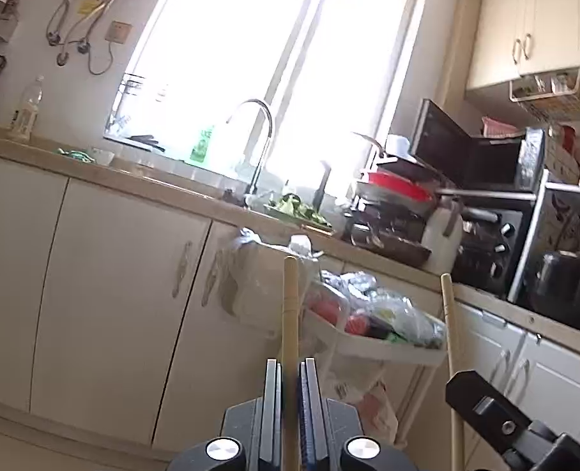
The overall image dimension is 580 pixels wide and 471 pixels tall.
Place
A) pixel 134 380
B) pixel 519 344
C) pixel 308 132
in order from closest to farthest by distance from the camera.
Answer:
pixel 519 344
pixel 134 380
pixel 308 132

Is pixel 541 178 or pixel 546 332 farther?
pixel 541 178

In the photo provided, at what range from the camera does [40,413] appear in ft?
2.80

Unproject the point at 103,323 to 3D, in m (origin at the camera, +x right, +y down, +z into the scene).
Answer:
(-0.465, 0.211, 0.883)

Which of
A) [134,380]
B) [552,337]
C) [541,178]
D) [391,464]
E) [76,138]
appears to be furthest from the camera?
[76,138]

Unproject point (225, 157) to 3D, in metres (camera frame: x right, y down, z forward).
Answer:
(-0.247, -0.304, 1.498)

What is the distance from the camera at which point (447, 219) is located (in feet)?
4.07

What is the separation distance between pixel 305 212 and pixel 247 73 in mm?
784

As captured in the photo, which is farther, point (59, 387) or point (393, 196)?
point (393, 196)

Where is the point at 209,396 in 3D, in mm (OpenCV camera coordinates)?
(-214, 425, 972)

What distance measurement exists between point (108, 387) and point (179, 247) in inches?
16.70

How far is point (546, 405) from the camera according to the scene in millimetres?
695

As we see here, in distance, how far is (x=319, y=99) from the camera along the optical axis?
1.64m

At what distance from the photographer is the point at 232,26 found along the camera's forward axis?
149.8 cm

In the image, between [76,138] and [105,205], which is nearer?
[105,205]

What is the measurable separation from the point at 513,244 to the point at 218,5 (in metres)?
1.48

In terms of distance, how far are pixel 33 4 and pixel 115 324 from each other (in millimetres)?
1321

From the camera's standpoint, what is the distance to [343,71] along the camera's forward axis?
1663mm

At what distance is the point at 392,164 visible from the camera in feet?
4.56

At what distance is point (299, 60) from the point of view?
1.59 m

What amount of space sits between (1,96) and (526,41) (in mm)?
2078

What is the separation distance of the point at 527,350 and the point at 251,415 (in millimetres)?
956

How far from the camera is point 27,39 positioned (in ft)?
3.76
